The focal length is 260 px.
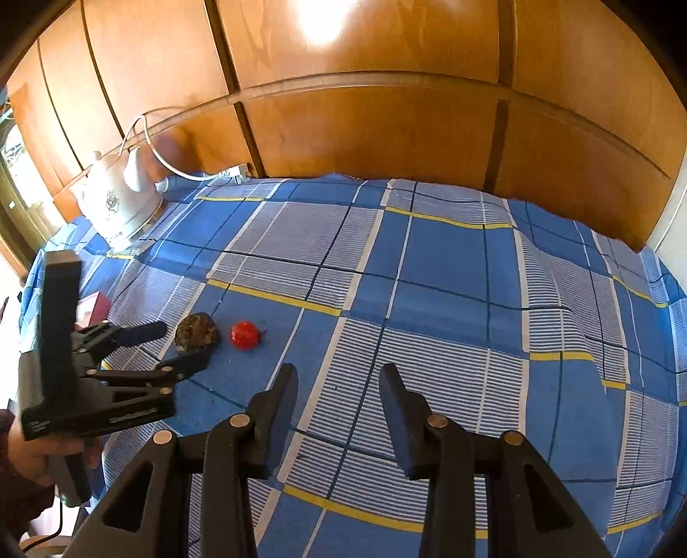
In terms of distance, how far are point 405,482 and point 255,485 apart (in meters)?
0.11

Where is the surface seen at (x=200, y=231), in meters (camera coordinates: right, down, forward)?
(-0.204, -0.102, 0.346)

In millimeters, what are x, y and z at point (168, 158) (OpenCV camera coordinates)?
(-378, -315, 437)

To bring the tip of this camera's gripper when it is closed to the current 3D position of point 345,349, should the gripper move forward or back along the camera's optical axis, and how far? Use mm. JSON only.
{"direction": "forward", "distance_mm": 90}

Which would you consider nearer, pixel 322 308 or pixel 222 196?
pixel 322 308

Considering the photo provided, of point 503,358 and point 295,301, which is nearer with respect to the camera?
point 503,358

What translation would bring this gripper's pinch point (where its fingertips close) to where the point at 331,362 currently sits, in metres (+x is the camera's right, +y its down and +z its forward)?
(-0.006, 0.016, 0.085)

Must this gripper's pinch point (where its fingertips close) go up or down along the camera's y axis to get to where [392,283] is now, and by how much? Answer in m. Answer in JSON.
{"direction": "up", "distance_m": 0.052}

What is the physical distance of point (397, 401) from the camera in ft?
0.30

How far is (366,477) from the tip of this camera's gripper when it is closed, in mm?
96

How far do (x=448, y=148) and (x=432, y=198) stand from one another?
0.272ft

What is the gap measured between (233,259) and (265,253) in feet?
0.14

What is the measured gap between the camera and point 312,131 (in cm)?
34.3

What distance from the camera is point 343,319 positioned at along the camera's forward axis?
0.776 feet

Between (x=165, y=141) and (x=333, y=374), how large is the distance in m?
0.57

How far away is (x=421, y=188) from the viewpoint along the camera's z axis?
0.34 meters

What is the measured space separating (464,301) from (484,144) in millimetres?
235

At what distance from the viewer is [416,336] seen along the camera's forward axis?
0.22 m

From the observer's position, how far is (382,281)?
0.832 feet

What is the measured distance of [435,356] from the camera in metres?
0.20

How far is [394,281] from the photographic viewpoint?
0.25m

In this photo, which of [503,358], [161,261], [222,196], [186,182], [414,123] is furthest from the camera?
[186,182]

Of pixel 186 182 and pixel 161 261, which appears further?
pixel 186 182

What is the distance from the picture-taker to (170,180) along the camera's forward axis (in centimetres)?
48.4

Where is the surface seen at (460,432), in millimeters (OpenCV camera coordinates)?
(40, 43, 71)

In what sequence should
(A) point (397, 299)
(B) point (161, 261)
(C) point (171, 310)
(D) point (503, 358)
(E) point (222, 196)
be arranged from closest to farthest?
(D) point (503, 358) < (A) point (397, 299) < (C) point (171, 310) < (B) point (161, 261) < (E) point (222, 196)

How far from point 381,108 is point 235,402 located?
0.39 m
